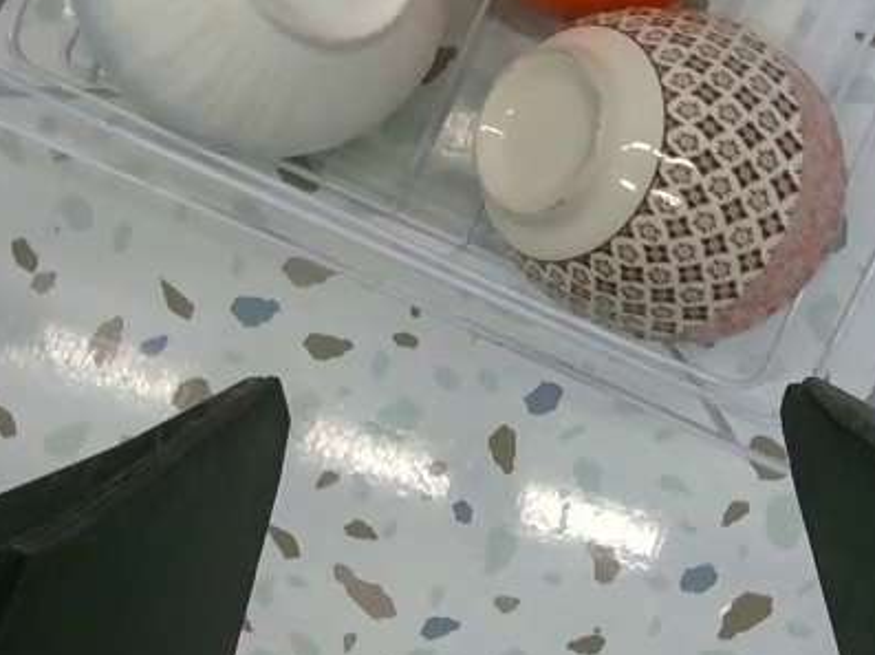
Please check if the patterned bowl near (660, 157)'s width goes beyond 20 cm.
no
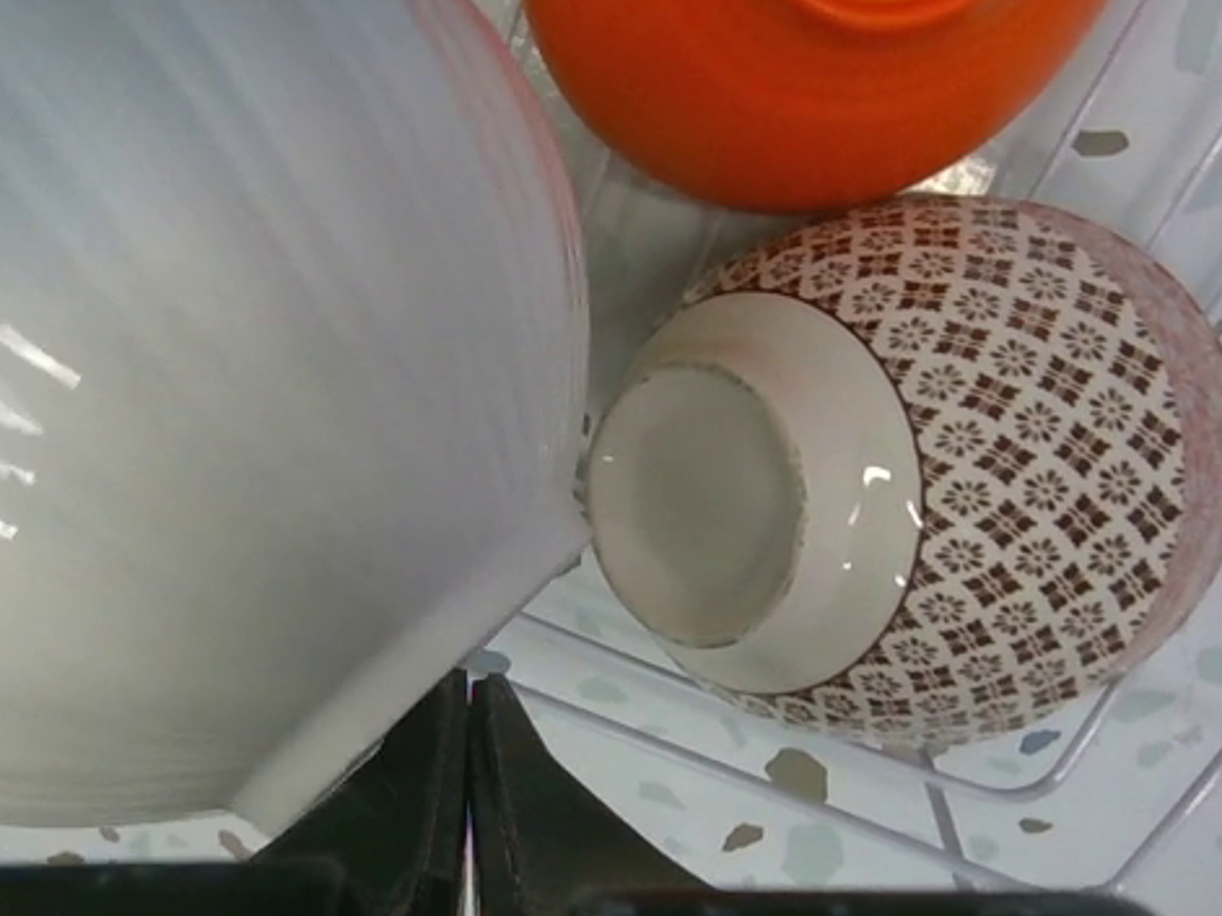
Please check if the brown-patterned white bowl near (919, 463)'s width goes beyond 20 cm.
no
